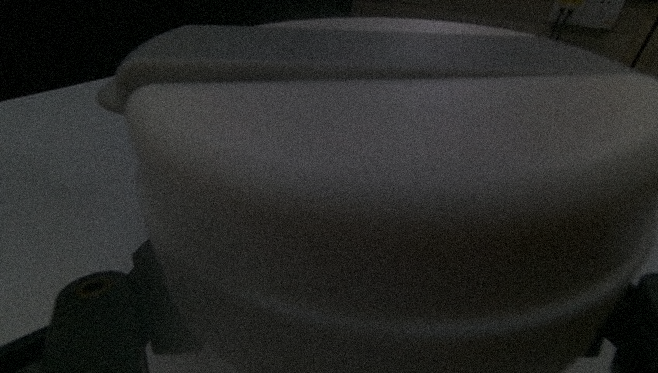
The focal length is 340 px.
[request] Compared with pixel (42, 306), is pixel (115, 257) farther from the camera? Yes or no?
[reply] Yes.
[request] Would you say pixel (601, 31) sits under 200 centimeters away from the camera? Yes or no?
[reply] Yes.
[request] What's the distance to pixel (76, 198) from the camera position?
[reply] About 20.8 centimeters.
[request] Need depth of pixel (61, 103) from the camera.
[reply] About 32.7 centimeters.
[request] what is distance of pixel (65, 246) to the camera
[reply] About 17.5 centimeters.
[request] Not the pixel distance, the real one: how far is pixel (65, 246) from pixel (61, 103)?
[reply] About 22.6 centimeters.
